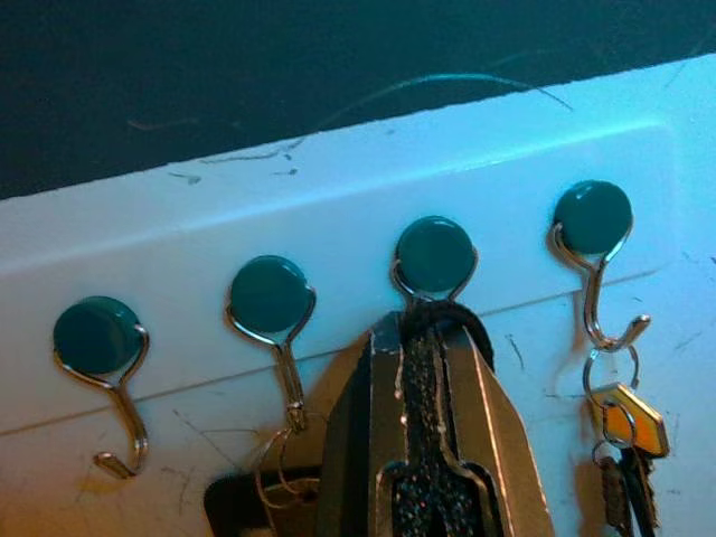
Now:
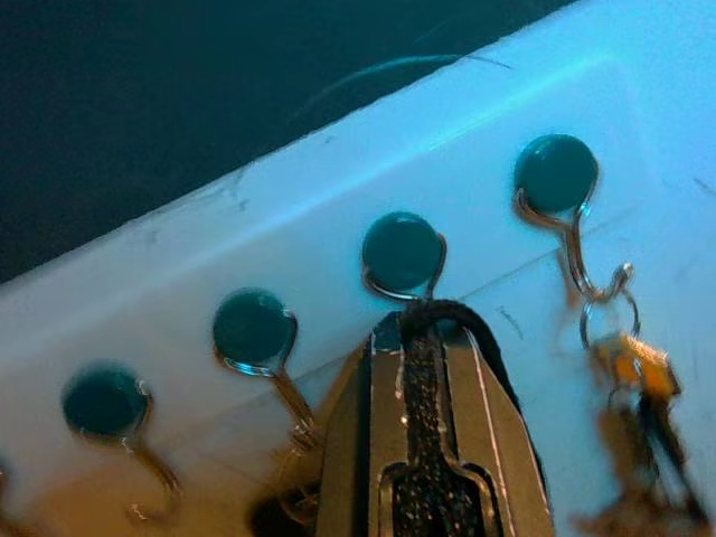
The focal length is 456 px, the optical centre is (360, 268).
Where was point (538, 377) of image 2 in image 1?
[528, 414]
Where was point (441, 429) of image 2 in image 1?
on the gripper
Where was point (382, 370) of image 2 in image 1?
on the gripper
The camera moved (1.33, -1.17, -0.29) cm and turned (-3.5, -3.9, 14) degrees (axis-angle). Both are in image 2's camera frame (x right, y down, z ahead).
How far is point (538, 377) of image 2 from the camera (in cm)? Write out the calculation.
Same point in image 1: (528, 414)
Lens distortion: small
Corrected for the turn = (528, 414) rotated by (3.5, 3.9, -14) degrees = (589, 339)
Parallax in x = 589 - 538 = 51 px
Pixels from centre = 589 - 360 = 229 px
Depth = (focal length × move right - pixels from centre × move ahead) / parallax = (456 × 1.33 - 229 × (-0.29)) / 51 = (606.48 - (-66.41)) / 51 = 672.89 / 51 = 13.2 cm
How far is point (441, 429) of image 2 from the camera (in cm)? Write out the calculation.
Same point in image 1: it moves with the camera, so can't triangulate
Depth ≈ 7.0 cm
